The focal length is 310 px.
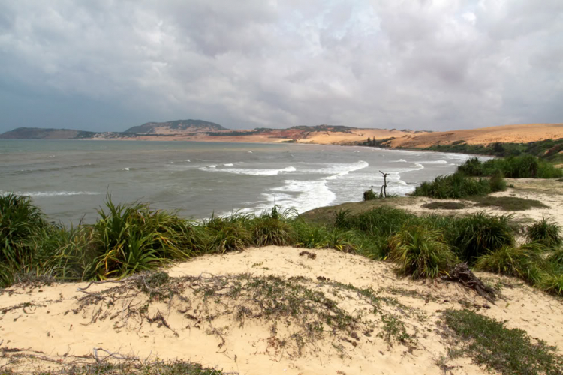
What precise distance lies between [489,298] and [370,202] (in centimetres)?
945

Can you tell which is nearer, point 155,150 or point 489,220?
point 489,220

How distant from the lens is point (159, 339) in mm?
3434

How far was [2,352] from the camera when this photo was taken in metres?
2.96

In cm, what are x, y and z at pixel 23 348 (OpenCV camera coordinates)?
(-254, 159, 309)

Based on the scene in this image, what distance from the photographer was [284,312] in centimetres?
387

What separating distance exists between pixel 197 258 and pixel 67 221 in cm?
1050

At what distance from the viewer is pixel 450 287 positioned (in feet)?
16.5

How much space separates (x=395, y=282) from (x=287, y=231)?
8.94ft

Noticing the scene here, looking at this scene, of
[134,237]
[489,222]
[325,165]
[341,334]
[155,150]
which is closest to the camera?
[341,334]

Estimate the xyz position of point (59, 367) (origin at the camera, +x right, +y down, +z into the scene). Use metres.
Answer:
(-1.96, 1.59, 2.78)

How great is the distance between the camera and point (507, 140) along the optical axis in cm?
7662

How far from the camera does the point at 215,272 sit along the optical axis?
16.3 feet

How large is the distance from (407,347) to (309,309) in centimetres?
119

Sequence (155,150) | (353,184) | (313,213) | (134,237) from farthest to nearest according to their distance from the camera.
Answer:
1. (155,150)
2. (353,184)
3. (313,213)
4. (134,237)

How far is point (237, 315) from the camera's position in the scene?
12.5 ft

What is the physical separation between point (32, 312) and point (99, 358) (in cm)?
132

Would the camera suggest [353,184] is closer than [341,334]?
No

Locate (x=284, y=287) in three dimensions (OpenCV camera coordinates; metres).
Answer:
(0.04, 1.41, 4.42)

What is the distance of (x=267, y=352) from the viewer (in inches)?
134

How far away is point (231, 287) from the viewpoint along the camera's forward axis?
422cm

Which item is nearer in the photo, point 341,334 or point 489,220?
point 341,334

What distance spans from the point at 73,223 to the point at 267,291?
11627 millimetres
